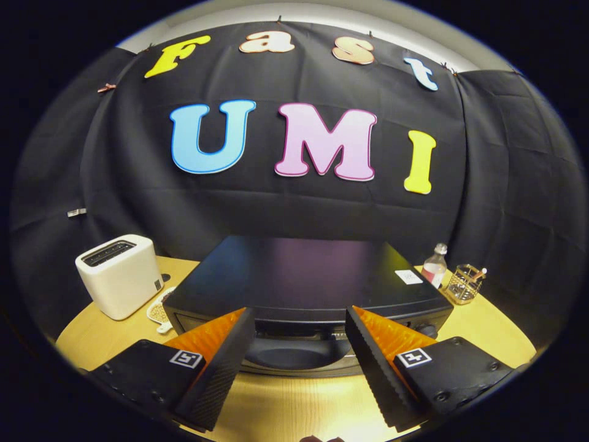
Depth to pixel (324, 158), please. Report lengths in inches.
25.8
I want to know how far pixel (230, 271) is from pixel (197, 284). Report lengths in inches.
2.0
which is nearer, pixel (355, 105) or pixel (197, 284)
pixel (197, 284)
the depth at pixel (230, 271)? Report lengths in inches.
9.6
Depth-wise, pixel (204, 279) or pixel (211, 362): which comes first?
pixel (211, 362)
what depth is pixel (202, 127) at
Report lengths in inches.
22.8
